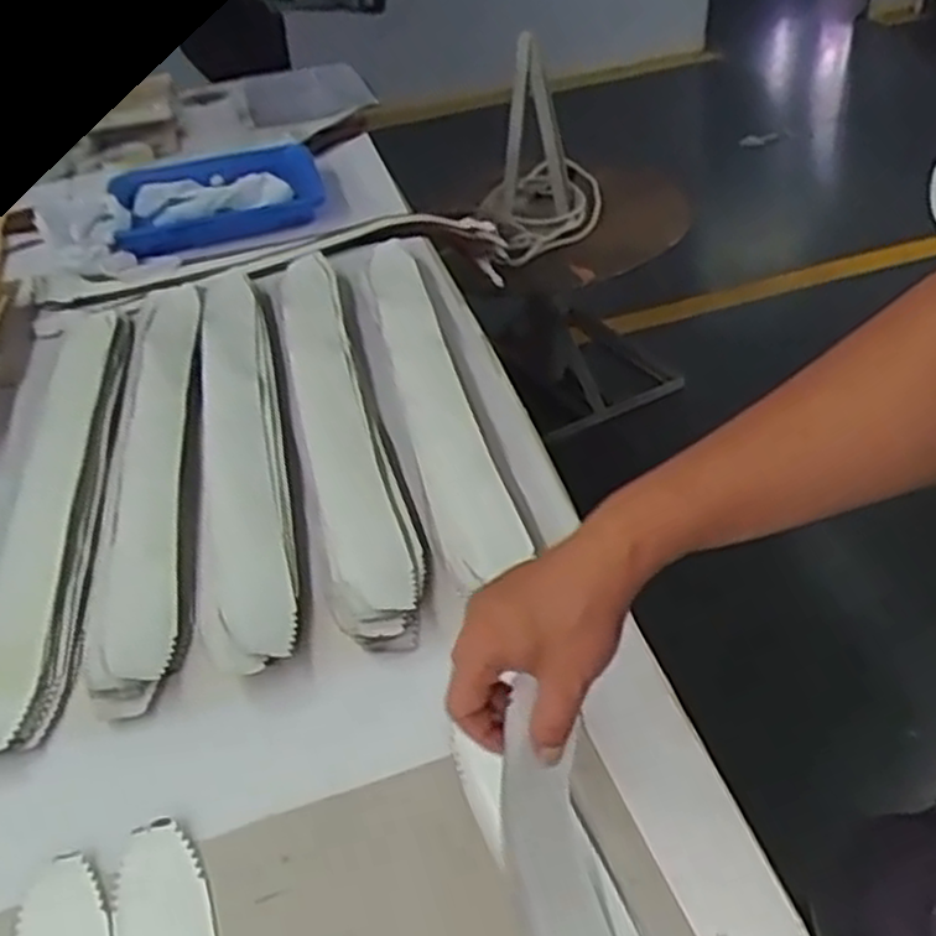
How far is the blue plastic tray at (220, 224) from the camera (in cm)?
126.4
